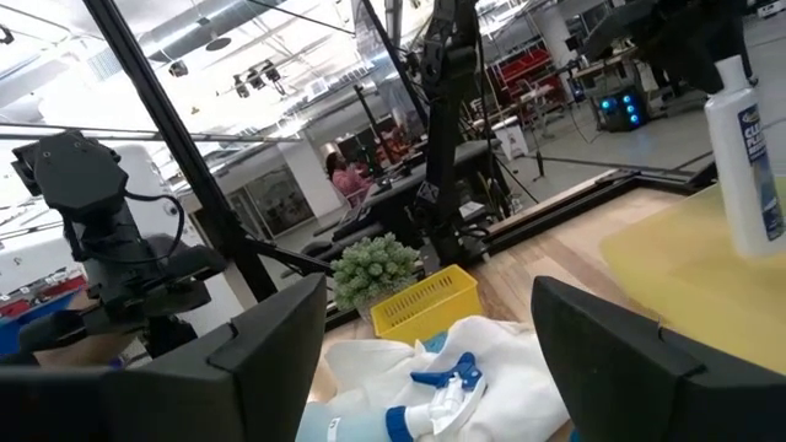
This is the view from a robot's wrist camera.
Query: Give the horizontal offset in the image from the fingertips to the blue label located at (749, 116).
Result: Maybe 0.29 m to the right.
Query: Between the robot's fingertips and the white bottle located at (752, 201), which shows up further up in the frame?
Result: The white bottle located at (752, 201) is further up in the frame.
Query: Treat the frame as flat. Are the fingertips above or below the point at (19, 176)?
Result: The fingertips appear below the point at (19, 176) in the frame.
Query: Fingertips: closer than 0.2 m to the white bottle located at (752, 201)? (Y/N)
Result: N
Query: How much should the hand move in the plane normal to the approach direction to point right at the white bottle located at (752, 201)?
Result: You'd move 0.31 m to the right and 0.05 m down.
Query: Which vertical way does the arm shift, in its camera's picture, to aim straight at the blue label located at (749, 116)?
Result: Go up.
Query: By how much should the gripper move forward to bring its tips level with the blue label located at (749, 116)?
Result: 0.25 m forward.
